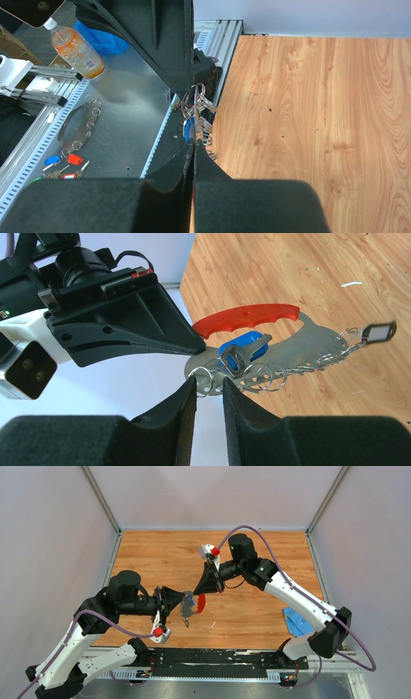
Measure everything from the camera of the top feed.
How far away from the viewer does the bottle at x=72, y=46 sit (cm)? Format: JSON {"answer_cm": 60.0}
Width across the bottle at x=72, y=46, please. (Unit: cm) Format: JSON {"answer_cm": 8.6}
